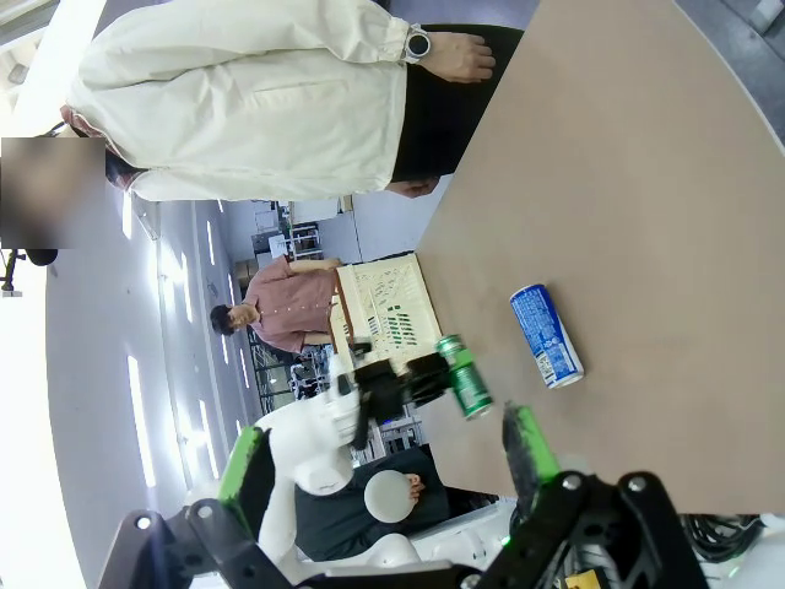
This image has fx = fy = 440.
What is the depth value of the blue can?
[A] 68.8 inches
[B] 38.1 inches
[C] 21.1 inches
[C]
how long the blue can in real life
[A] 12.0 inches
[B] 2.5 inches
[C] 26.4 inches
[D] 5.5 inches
[D]
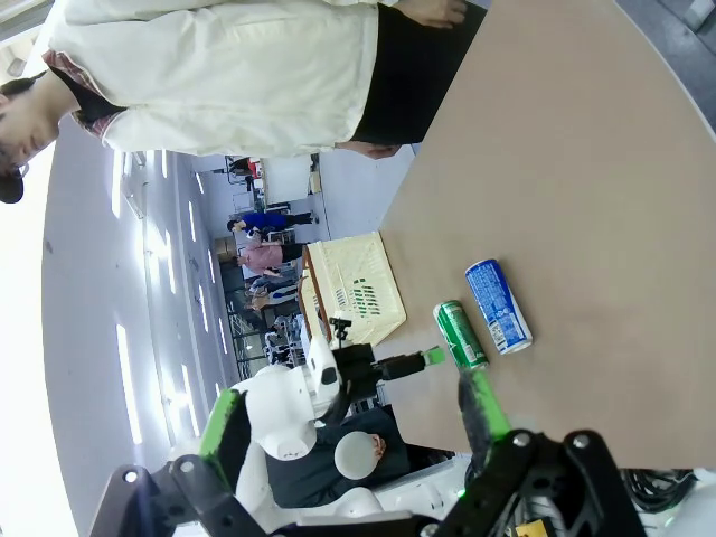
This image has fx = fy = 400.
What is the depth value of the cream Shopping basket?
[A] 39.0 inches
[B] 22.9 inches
[A]
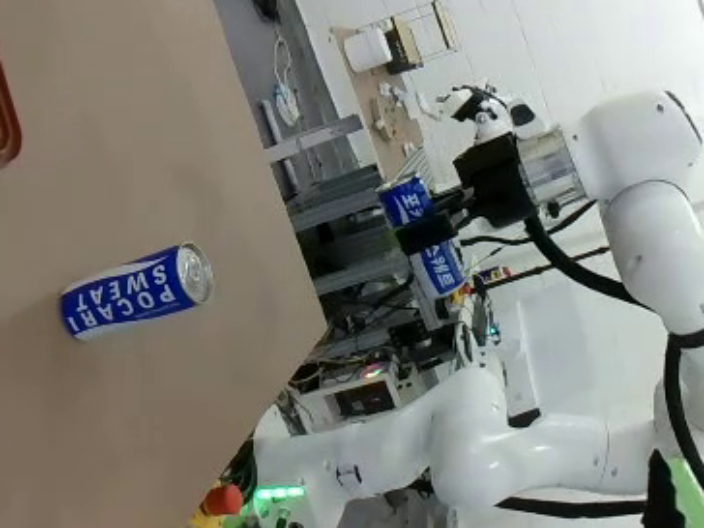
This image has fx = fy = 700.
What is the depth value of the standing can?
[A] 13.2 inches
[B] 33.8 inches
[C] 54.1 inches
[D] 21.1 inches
[D]
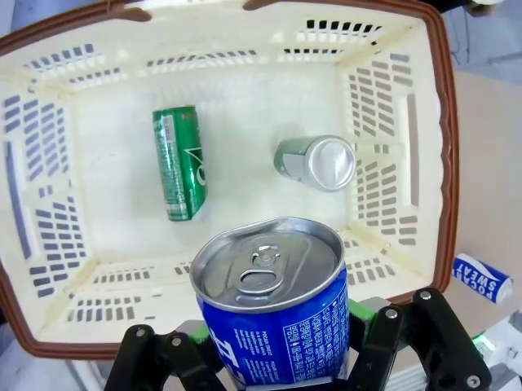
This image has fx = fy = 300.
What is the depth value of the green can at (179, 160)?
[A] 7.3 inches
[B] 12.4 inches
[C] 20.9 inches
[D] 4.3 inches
[B]
